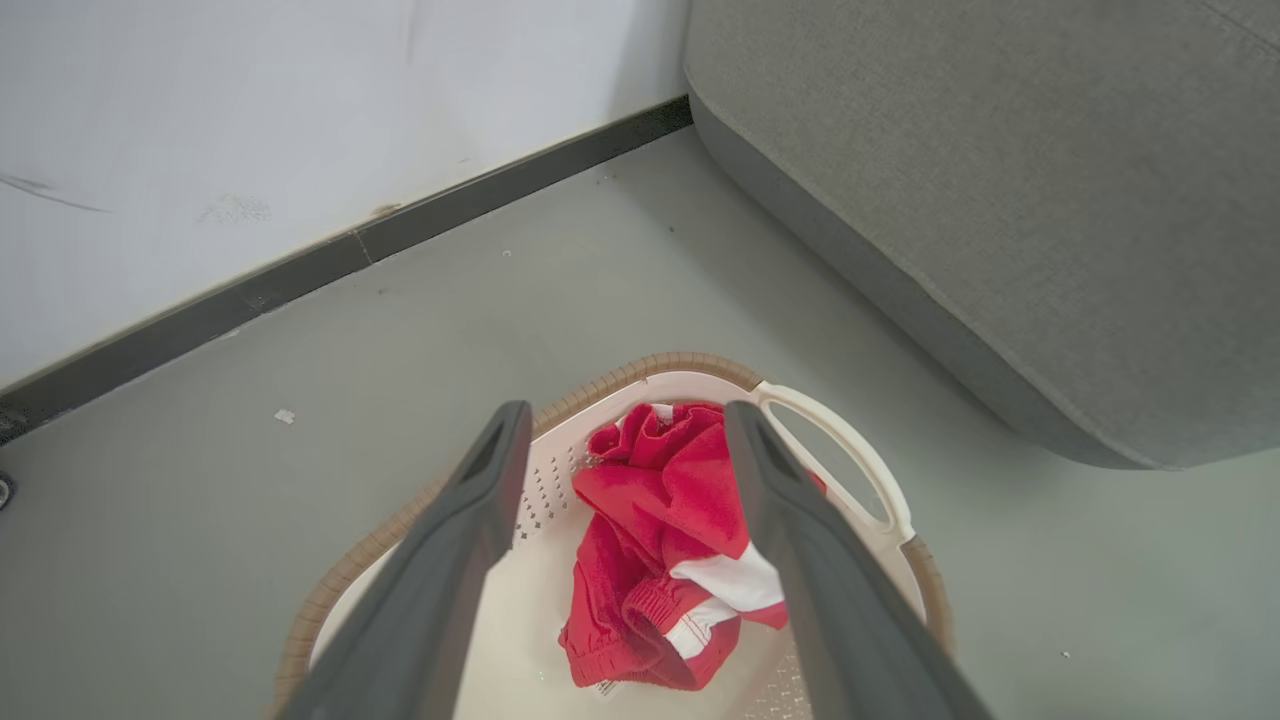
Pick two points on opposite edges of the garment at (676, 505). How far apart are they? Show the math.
Real span ≈ 16.1 cm
Edges: (671, 686), (679, 405)
Span in pixels = √((679 - 671)² + (686 - 405)²) = 281 px
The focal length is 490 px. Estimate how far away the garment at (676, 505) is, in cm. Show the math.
Depth = focal length × real span / span in pixels = 490 × 16.1 / 281 = 28.1 cm
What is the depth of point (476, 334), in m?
0.468
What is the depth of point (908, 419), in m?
0.487
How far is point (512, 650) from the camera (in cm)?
34.2
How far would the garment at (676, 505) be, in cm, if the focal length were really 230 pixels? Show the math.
Depth = focal length × real span / span in pixels = 230 × 16.1 / 281 = 13.2 cm
